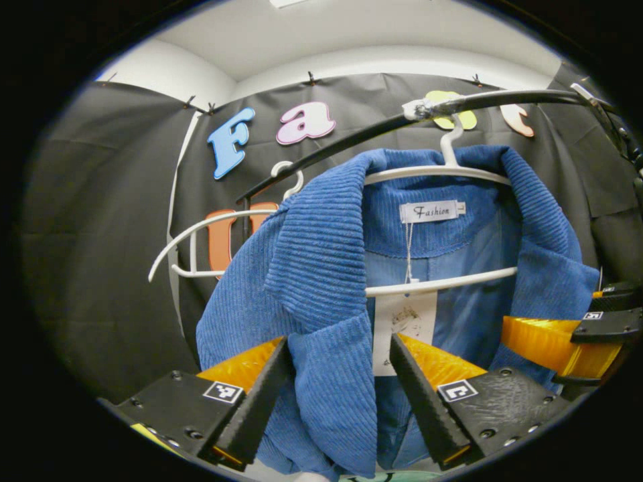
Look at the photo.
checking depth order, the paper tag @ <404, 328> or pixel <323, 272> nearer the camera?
Pixel <323, 272>.
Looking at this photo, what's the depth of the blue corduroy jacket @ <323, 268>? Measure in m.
0.100m.
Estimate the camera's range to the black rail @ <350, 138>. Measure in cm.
20.2cm.
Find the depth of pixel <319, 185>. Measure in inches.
4.6in.
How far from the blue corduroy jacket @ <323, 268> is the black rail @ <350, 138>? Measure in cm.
17.4cm.
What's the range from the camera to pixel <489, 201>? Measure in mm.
123mm.
